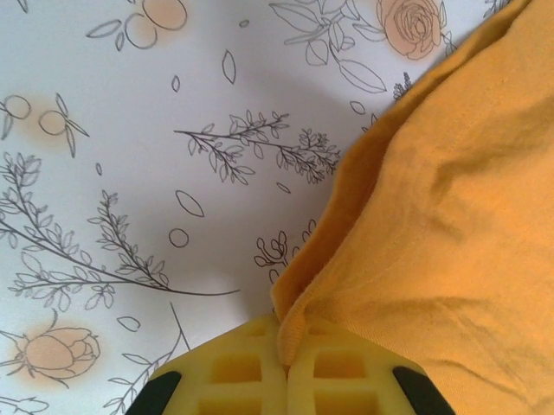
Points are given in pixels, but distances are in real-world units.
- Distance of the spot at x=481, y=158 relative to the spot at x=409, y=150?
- 33 mm
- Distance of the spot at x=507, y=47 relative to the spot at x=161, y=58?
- 132 mm
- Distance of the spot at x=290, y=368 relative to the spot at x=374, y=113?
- 95 mm
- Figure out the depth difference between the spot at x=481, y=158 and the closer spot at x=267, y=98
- 20 mm
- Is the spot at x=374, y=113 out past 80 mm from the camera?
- yes
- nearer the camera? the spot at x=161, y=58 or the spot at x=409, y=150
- the spot at x=161, y=58
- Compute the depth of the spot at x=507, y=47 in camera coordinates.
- 133 mm
